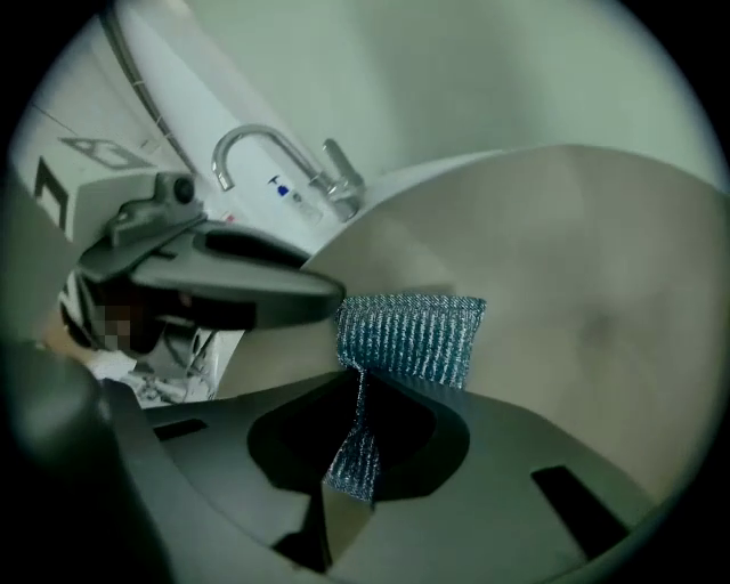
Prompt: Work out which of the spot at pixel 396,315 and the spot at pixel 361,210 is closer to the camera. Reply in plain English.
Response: It's the spot at pixel 396,315.

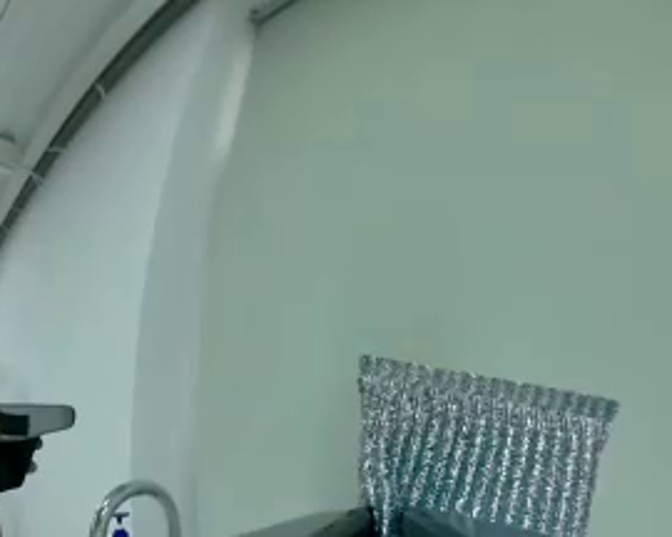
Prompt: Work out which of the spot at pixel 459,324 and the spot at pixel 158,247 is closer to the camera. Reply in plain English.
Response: It's the spot at pixel 459,324.

